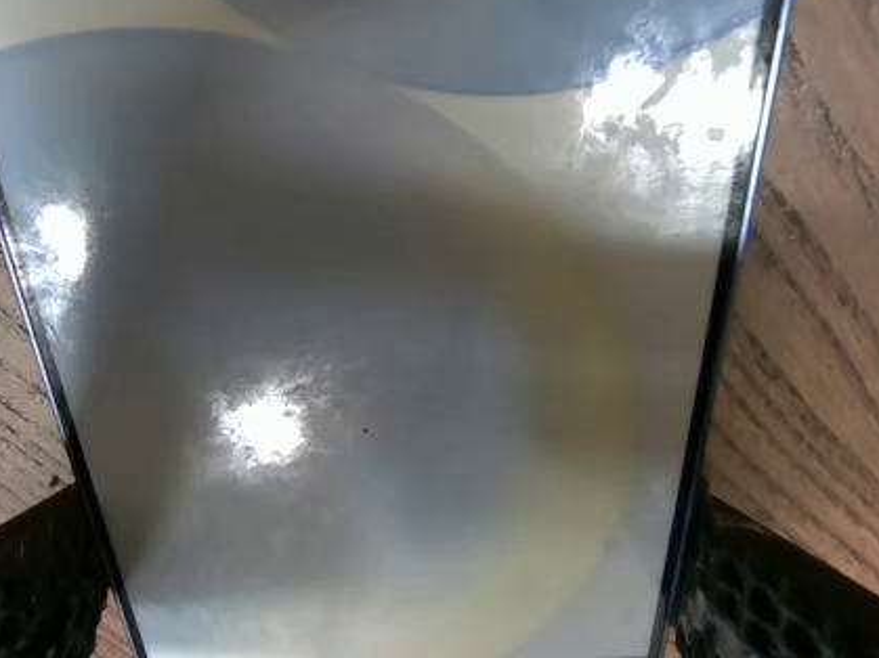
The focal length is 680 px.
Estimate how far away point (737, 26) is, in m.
0.065
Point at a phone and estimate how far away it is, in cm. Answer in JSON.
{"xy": [368, 126], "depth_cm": 6.9}
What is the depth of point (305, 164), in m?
0.071
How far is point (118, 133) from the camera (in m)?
0.071
